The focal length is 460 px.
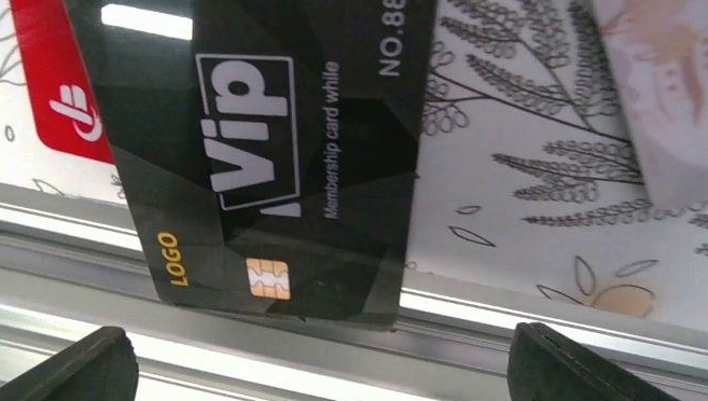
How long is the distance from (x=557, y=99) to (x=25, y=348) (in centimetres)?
14.3

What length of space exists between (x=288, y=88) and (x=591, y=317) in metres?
0.075

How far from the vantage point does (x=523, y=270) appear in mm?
89

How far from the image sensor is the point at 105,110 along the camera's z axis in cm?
7.4

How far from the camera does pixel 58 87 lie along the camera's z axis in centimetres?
7.4

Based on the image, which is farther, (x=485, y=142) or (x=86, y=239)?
(x=86, y=239)

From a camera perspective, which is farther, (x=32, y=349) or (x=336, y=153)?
(x=32, y=349)

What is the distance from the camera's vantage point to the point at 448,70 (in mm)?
67

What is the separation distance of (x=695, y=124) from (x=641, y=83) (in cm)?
1.1

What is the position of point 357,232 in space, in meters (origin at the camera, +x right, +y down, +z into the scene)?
(0.000, 0.006, 0.085)

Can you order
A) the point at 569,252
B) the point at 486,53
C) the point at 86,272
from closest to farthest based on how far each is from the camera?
the point at 486,53
the point at 569,252
the point at 86,272

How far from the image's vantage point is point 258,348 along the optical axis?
0.113 meters

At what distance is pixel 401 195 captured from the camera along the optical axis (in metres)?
0.080

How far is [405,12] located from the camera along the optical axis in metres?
0.062

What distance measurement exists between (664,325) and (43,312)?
139 mm

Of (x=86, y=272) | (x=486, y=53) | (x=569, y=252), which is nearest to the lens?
(x=486, y=53)

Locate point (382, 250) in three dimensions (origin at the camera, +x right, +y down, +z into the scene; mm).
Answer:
(5, 9, 88)

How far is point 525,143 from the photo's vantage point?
0.241 feet

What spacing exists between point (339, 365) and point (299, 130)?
2.57 inches

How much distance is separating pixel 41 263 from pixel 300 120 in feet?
0.277

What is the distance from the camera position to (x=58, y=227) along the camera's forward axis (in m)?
0.100

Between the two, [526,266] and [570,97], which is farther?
[526,266]

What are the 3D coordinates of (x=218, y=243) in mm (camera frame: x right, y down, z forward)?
(-27, 8, 90)
